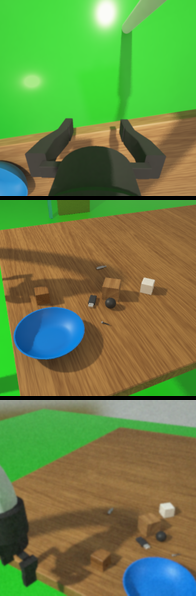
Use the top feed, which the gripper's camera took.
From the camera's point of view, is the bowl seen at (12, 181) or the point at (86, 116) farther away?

The point at (86, 116)

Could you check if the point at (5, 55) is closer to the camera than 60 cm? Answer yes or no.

No

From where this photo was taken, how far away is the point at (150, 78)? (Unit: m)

1.042 m

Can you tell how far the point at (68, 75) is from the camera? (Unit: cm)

103.2 cm

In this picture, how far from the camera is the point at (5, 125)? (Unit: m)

1.241 m

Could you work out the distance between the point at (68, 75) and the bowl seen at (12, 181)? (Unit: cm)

89.4 cm

